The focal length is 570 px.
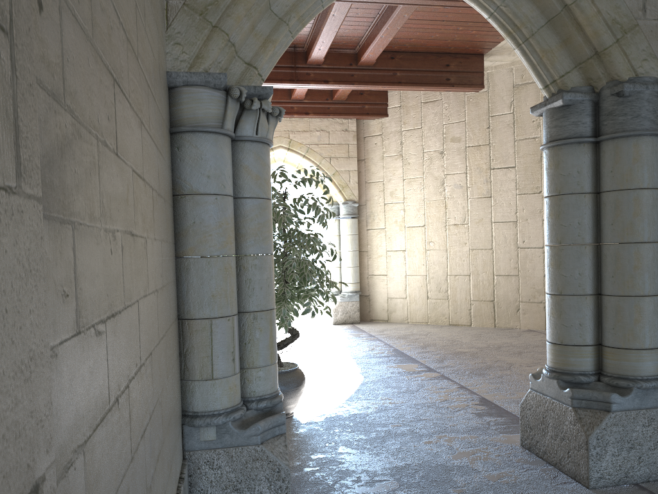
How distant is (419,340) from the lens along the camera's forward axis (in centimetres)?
655

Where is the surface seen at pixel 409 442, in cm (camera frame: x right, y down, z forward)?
(44, 93, 313)

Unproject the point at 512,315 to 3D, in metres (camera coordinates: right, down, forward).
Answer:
(2.34, 0.53, 7.25)

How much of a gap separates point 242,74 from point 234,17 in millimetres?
232

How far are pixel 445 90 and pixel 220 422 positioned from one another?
18.7ft

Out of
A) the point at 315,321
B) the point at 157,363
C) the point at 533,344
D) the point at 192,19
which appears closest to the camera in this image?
the point at 157,363

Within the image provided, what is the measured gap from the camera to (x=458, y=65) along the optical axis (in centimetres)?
670

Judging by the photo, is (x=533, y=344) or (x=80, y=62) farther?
(x=533, y=344)

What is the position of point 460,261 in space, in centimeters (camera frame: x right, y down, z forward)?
(176, -16, 760)

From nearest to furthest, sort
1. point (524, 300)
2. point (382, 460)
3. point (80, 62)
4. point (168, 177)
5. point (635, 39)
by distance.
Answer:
point (80, 62), point (168, 177), point (635, 39), point (382, 460), point (524, 300)

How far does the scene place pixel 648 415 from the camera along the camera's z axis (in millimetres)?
2494

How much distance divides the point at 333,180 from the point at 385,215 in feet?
2.97

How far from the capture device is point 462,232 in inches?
298

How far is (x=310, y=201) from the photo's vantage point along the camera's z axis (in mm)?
9955

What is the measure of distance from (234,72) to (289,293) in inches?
59.2

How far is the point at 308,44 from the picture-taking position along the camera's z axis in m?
6.14

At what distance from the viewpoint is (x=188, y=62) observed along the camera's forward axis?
83.5 inches

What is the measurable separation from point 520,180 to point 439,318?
2.10 m

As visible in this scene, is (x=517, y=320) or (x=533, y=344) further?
(x=517, y=320)

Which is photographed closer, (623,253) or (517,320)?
(623,253)

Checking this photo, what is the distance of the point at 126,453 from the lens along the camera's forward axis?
99cm

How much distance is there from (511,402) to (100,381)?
3484 millimetres

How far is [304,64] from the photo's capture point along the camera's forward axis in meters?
6.37
